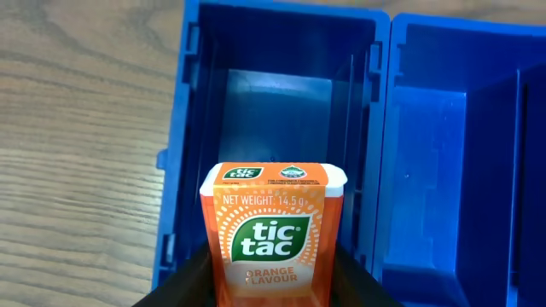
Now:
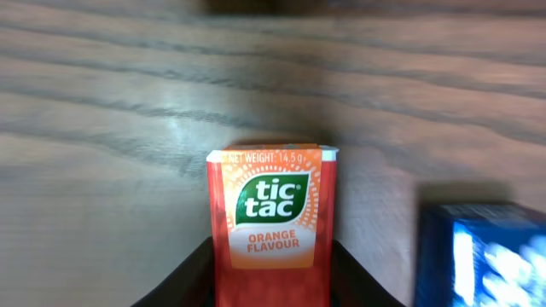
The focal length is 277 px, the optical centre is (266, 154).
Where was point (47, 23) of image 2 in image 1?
[132, 268]
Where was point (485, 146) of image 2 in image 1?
out of view
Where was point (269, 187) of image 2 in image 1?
moved
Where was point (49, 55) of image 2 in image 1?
[129, 284]
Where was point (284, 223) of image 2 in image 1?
moved
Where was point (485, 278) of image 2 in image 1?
out of view
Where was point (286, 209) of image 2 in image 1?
moved
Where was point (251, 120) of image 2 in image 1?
out of view
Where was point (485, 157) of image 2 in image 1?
out of view
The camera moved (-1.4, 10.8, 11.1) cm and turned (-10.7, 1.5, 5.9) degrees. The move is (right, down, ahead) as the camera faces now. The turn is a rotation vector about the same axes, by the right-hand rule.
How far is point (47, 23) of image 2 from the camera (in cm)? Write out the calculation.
Match in image 1: (132, 268)
Lens distortion: small
Without the rotation = (132, 268) rotated by (10.7, -1.5, -5.9) degrees = (141, 225)
Parallax in y = 225 - 23 = 202 px
Pixels from centre = 225 - 154 = 71 px
Depth = (focal length * move down - pixels from centre * move ahead) / parallax = (277 * 10.8 - 71 * 11.1) / 202 = (2991.6 - 788.1) / 202 = 2203.5 / 202 = 10.9 cm
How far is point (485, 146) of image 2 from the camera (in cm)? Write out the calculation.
Match in image 1: out of view, so can't triangulate
Depth by eye: about 11.6 cm
